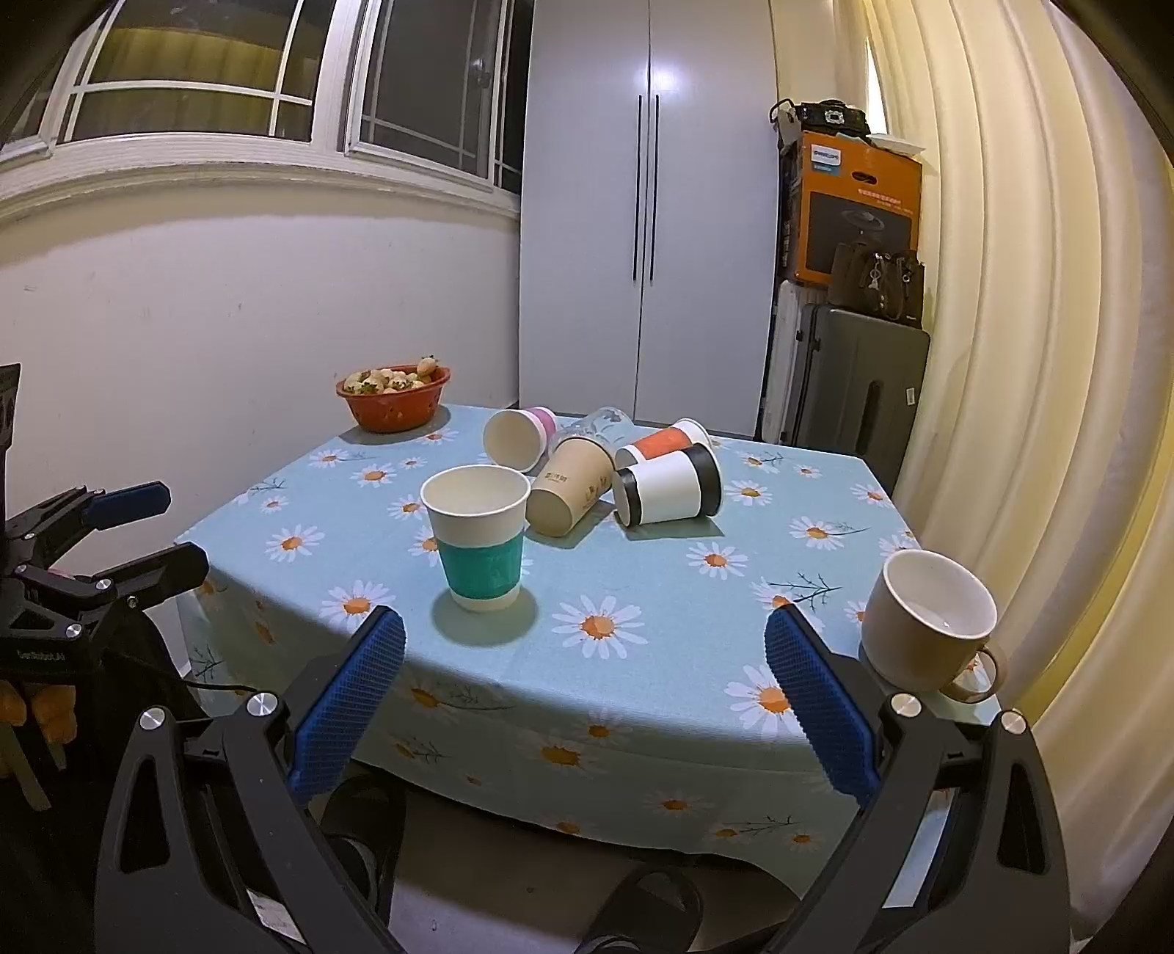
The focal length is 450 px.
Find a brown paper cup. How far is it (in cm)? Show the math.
Pixel: (577, 472)
Endpoints: (533, 525), (600, 446)
Apparent size = √((600 − 533)² + (525 − 446)²) = 104 px
True size ≈ 10.1 cm
Depth = focal length × true size / apparent size = 450 × 10.1 / 104 = 43.7 cm
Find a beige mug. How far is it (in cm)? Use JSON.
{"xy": [935, 643], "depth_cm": 20.0}
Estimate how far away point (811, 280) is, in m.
1.190
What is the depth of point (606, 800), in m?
0.293
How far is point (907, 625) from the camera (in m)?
0.216
